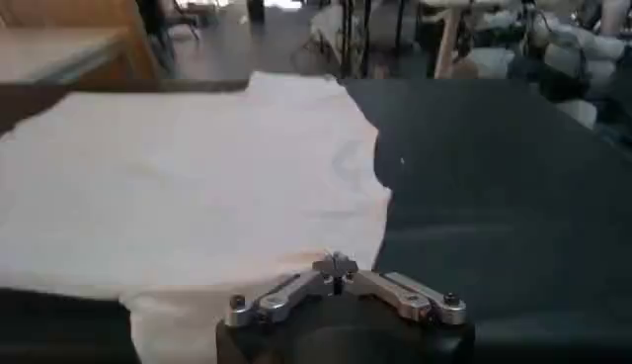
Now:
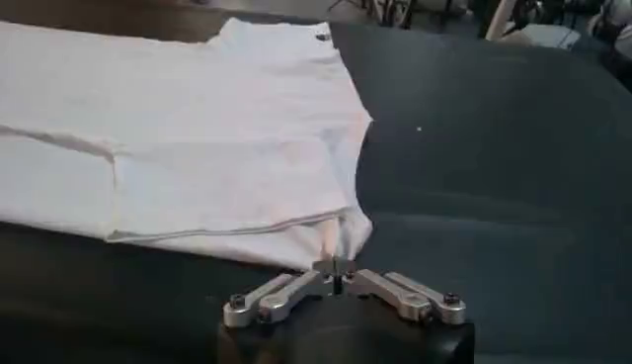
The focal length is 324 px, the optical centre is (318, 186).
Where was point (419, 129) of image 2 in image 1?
[402, 160]
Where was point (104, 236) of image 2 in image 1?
[178, 283]
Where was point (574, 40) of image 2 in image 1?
[510, 58]
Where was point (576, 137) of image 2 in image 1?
[524, 149]
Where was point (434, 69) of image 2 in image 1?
[404, 109]
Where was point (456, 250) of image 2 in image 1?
[453, 249]
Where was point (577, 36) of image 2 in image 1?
[512, 55]
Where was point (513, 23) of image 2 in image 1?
[456, 52]
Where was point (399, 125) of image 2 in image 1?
[387, 159]
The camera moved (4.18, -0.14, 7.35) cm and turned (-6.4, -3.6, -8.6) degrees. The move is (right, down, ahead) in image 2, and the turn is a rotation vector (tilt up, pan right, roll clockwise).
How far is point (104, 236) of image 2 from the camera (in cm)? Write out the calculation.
In image 1: (178, 283)
Lens distortion: small
Without the rotation = (178, 283) rotated by (6.4, 3.6, 8.6) degrees = (195, 224)
Parallax in x = 195 − 104 = 91 px
Pixels from centre = 195 − 318 = -123 px
Depth = (focal length × move right − pixels from centre × move ahead) / parallax = (324 × 4.18 − (-123) × 7.35) / 91 = (1354.32 − (-904.05)) / 91 = 2258.37 / 91 = 24.8 cm
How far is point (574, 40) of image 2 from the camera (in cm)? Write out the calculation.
In image 1: (510, 58)
Lens distortion: small
Without the rotation = (510, 58) rotated by (6.4, 3.6, 8.6) degrees = (571, 43)
Parallax in x = 571 − 574 = -3 px, too small to triangulate
Depth ≈ 238.7 cm
